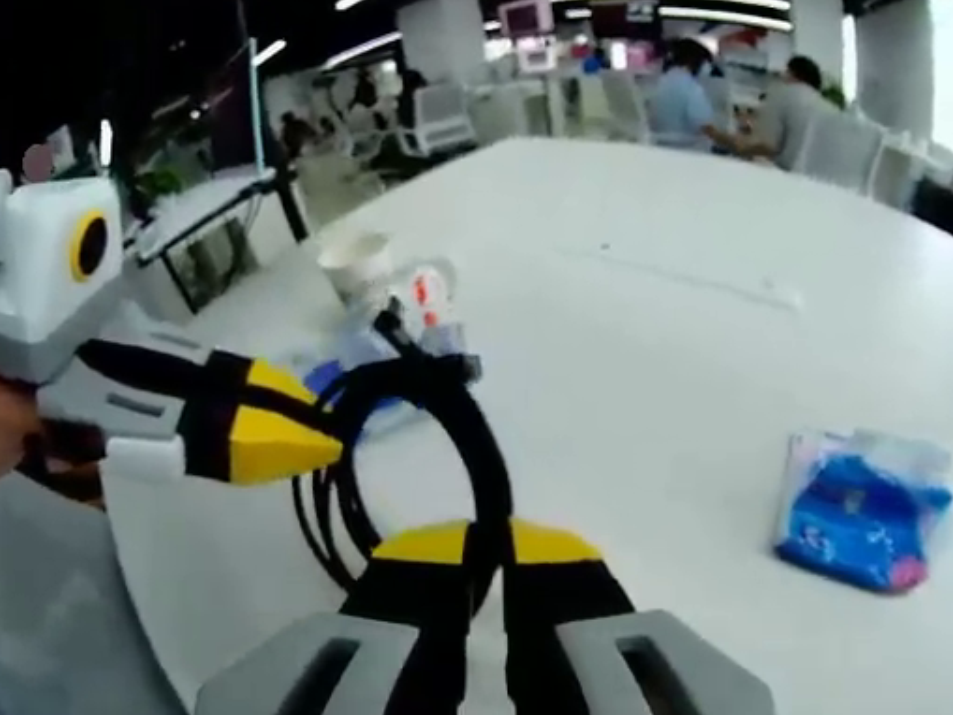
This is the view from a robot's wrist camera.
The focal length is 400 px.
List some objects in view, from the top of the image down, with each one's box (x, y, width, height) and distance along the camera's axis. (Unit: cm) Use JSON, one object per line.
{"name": "computer monitor", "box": [515, 37, 43, 36], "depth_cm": 273.7}
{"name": "white office chair", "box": [577, 75, 37, 60], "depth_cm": 429.8}
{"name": "white office chair", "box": [700, 77, 36, 56], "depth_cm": 189.0}
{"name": "white office chair", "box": [397, 84, 80, 73], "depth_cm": 281.5}
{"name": "white office chair", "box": [345, 105, 39, 58], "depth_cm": 321.4}
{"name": "white paper cup", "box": [318, 232, 75, 73], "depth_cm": 34.0}
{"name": "blue plastic packet", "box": [301, 324, 165, 110], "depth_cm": 33.4}

